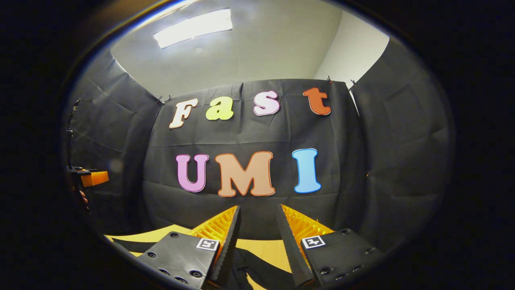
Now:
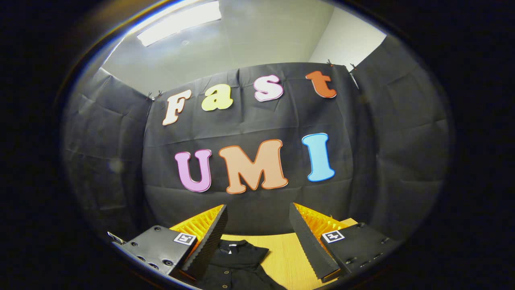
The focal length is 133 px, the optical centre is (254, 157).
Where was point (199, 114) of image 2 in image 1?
[202, 121]
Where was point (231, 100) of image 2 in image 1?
[231, 113]
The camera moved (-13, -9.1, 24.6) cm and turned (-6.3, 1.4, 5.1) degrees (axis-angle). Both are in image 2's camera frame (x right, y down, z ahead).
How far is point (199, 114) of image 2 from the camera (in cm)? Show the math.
Match in image 1: (202, 121)
Lens distortion: too large to triangulate
Depth ≈ 76.7 cm
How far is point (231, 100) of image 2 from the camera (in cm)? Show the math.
Match in image 1: (231, 113)
Lens distortion: too large to triangulate
Depth ≈ 74.2 cm
